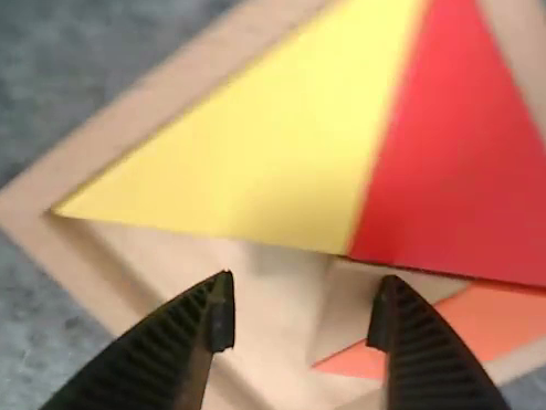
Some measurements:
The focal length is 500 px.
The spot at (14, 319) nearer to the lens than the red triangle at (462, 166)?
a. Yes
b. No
b
